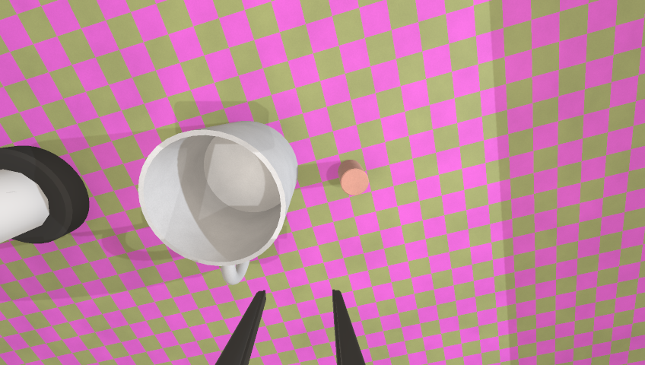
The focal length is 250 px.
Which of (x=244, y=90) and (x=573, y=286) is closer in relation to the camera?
(x=244, y=90)

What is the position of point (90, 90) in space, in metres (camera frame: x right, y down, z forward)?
(-0.195, -0.078, 0.209)

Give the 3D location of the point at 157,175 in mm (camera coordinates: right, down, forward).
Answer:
(-105, -5, 158)

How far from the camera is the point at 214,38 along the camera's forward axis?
0.20m

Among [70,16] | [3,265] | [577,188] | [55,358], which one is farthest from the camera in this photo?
[55,358]

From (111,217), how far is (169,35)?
0.592 ft

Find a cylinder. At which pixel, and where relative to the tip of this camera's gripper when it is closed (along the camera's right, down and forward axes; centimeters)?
[352, 177], offset (3.5, -5.8, 7.7)

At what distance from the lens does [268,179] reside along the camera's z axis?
22.9 centimetres

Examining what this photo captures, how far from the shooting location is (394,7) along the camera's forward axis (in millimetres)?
192

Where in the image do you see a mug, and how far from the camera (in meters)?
(219, 193), 0.233 meters

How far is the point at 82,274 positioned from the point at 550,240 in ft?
1.60

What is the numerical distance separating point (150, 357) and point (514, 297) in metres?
0.43

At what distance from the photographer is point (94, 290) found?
0.884 ft

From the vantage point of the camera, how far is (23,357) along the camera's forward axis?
0.30 meters

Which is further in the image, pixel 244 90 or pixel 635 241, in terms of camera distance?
pixel 635 241

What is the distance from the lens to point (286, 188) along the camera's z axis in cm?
15.7

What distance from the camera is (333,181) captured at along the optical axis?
23.4 cm

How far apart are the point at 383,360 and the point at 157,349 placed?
27.2 cm

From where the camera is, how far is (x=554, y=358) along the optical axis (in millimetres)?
301
